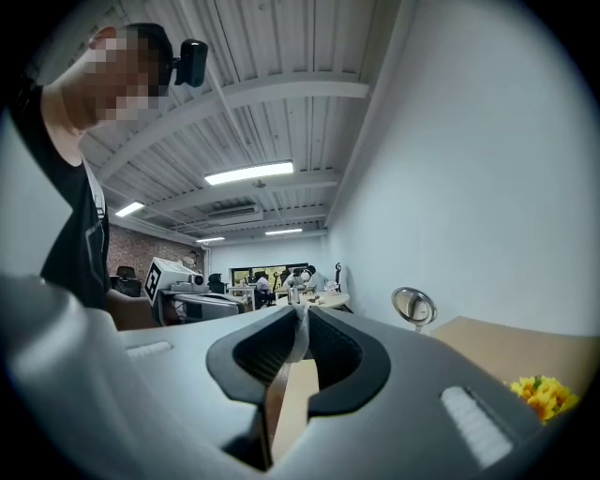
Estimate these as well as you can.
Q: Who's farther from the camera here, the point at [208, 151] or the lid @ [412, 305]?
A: the point at [208, 151]
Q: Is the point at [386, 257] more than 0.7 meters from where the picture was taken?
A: yes
